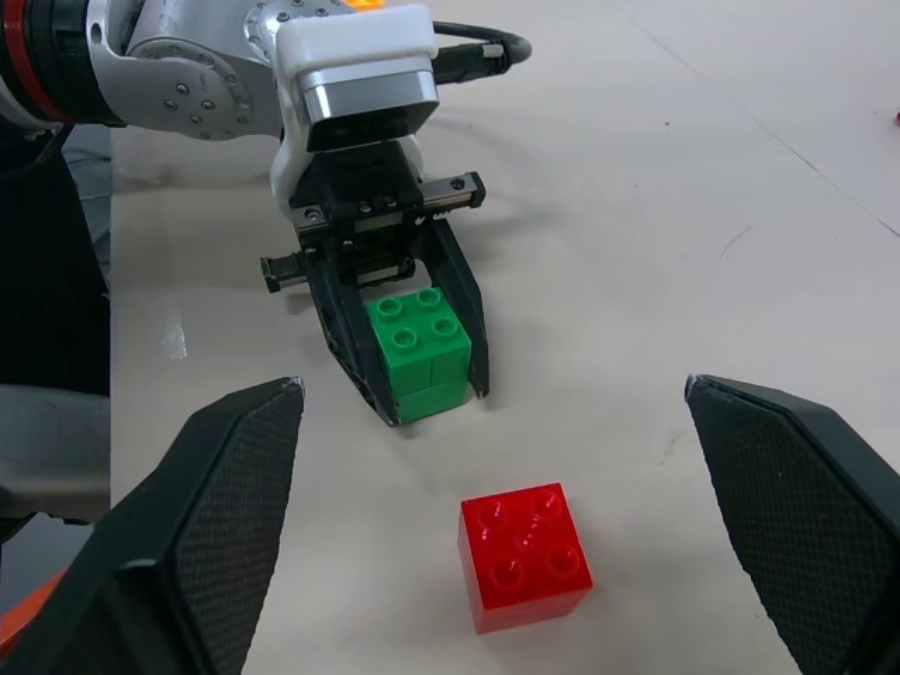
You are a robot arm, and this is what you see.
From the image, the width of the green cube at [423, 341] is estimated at 29 mm.
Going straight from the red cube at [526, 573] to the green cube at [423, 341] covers 82 mm.
